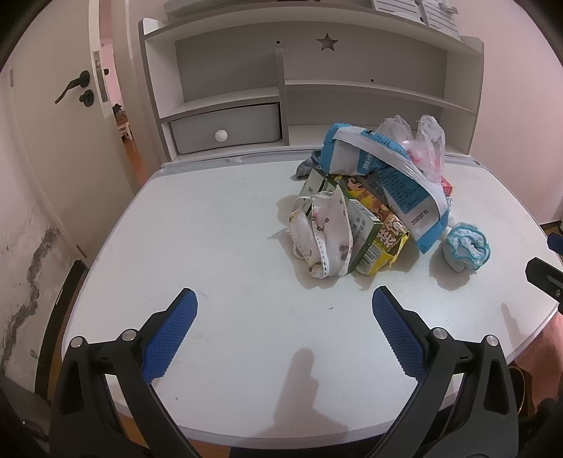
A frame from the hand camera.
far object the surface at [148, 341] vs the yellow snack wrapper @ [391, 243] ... the yellow snack wrapper @ [391, 243]
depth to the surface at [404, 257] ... 19.6 cm
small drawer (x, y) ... [225, 129]
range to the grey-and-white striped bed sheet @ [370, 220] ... grey-and-white striped bed sheet not found
